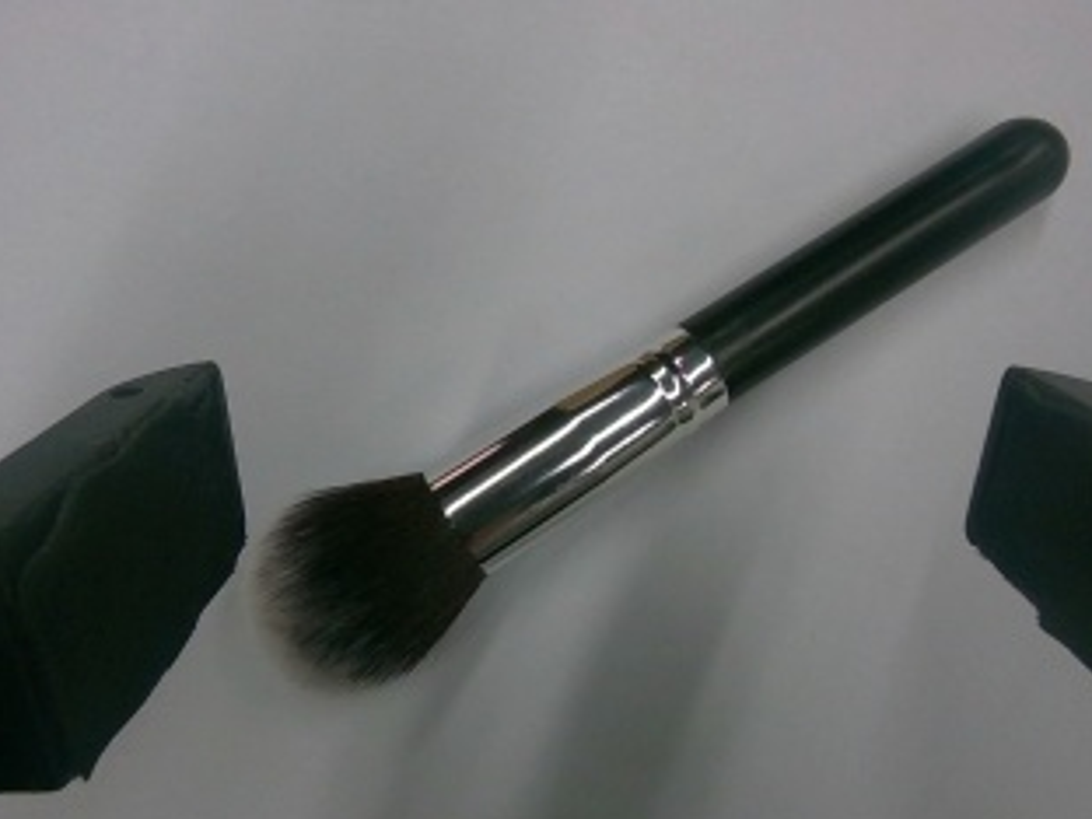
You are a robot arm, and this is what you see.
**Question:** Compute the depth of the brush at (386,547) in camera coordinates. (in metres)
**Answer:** 0.120

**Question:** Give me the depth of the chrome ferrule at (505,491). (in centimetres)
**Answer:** 12.5

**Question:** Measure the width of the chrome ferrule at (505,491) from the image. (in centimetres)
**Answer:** 1.5

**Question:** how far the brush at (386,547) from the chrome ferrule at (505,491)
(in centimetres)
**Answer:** 2.1

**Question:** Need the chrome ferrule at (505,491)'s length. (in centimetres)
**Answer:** 5.1

